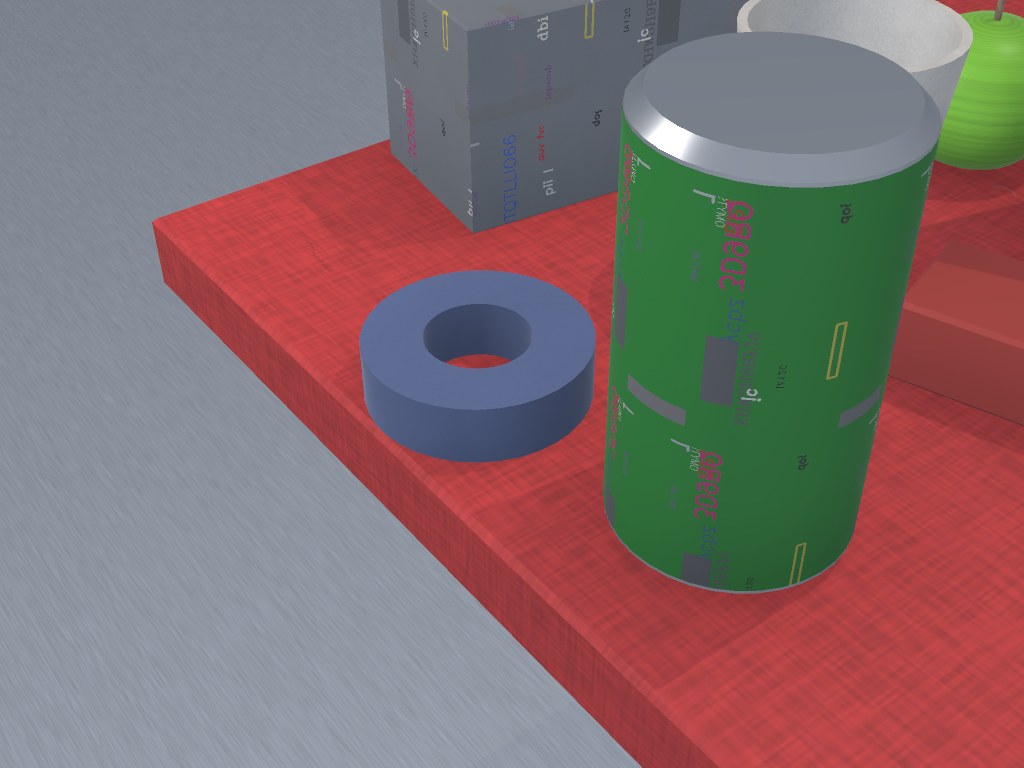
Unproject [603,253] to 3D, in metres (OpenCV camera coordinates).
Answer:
(0.031, -0.045, 0.449)

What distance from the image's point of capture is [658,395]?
0.29m

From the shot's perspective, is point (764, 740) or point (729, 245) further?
point (764, 740)

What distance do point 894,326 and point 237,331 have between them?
0.23 metres

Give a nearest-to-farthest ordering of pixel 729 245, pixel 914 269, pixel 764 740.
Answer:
pixel 729 245 < pixel 764 740 < pixel 914 269

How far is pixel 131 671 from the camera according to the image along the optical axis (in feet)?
4.47

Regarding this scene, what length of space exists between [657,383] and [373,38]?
245.5 cm

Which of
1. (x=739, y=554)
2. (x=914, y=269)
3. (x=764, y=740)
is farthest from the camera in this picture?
(x=914, y=269)

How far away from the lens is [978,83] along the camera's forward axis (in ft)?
1.50

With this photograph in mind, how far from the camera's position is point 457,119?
0.44m

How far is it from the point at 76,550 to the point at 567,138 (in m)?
1.20

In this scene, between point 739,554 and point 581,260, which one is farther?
point 581,260

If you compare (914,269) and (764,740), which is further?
(914,269)

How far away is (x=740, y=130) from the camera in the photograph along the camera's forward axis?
258 millimetres

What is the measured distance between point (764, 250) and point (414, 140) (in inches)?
9.64

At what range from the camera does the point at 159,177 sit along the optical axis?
7.168ft

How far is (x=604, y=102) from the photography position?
455 millimetres

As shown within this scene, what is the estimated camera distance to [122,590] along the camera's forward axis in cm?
145.1

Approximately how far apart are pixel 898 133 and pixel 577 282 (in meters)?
0.19

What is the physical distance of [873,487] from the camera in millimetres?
355

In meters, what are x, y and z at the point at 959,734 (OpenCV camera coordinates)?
(0.100, 0.078, 0.291)

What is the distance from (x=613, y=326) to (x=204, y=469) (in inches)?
53.85

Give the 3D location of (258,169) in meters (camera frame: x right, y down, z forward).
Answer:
(-0.428, -0.362, 2.204)
